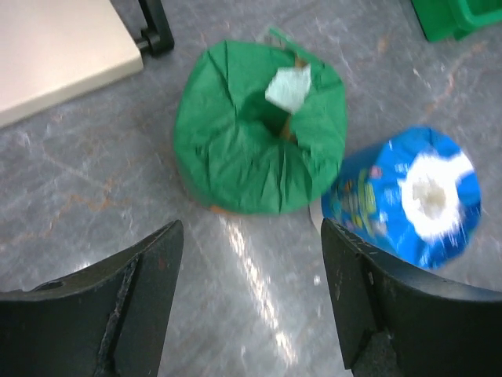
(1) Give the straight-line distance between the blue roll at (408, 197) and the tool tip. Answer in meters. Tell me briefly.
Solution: My estimate: 0.14 metres.
